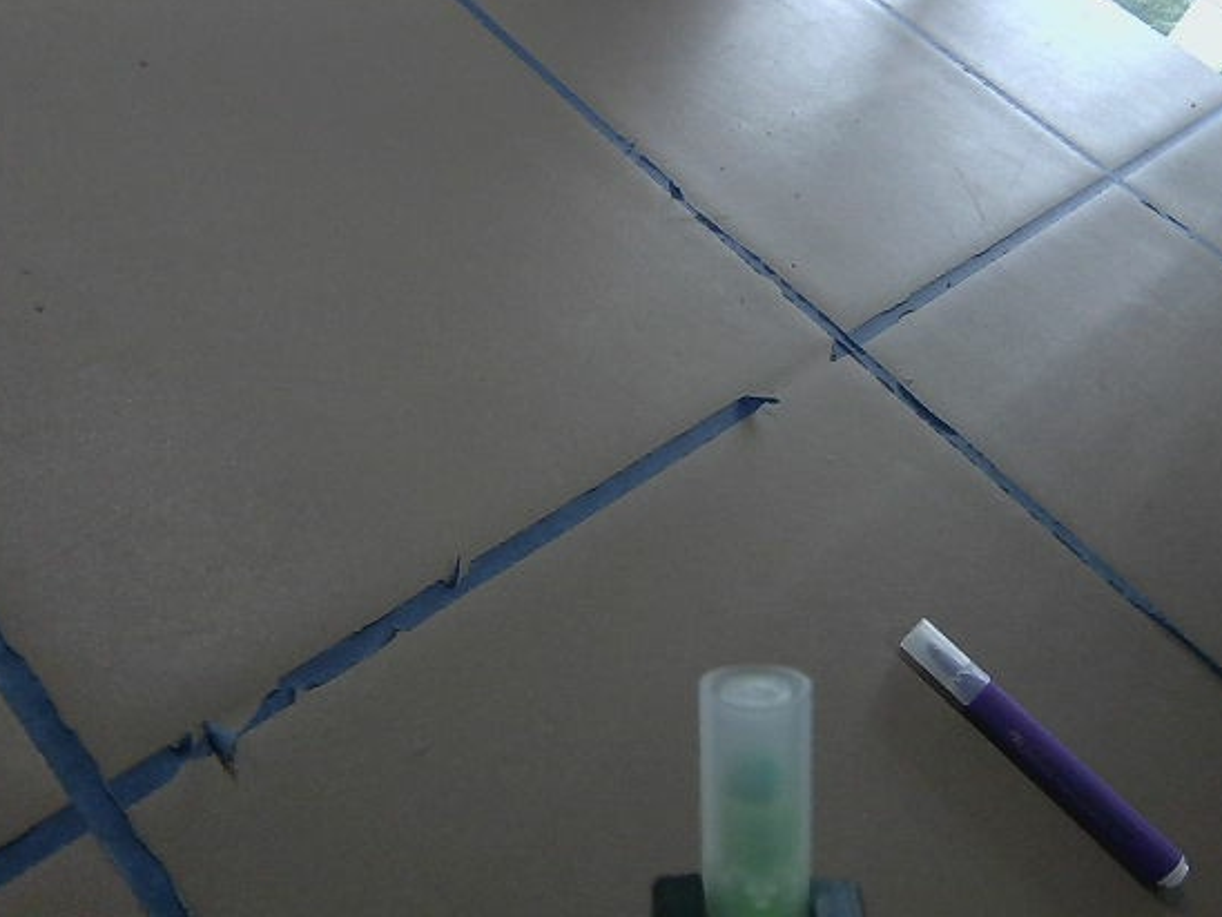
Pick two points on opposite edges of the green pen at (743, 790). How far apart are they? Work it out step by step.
Physical size ~ 1.8 cm
Edge pixels: (699, 790), (812, 790)
Size in the image = 812 - 699 = 113 px
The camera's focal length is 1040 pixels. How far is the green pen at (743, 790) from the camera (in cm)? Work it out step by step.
Depth = focal length * physical size / size in the image = 1040 * 1.8 / 113 = 16.6 cm
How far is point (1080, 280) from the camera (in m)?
0.696
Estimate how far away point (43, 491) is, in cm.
34.7
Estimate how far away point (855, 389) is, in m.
0.536
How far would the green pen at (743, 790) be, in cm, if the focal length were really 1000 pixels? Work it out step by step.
Depth = focal length * physical size / size in the image = 1000 * 1.8 / 113 = 15.9 cm
